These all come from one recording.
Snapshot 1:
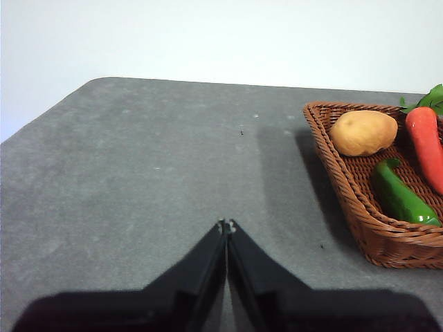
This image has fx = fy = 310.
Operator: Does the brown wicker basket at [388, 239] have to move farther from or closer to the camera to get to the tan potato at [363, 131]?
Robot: farther
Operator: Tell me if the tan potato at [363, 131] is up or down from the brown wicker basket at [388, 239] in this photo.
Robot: up
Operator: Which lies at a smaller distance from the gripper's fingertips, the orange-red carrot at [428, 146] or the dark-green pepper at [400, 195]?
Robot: the dark-green pepper
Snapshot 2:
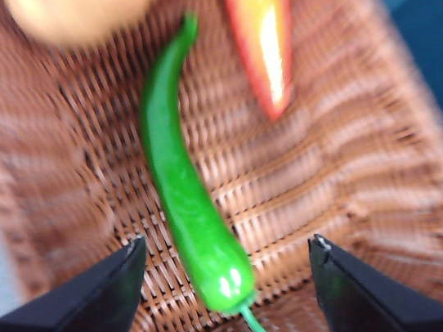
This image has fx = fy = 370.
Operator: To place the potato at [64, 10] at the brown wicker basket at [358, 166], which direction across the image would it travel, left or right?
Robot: right
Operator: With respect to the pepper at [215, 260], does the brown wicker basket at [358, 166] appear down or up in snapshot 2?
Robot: up
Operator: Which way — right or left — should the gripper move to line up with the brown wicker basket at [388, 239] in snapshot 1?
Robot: right
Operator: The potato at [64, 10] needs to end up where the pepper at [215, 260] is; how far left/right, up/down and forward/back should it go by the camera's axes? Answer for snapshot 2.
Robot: right by 73mm, then down by 122mm, then forward by 3mm
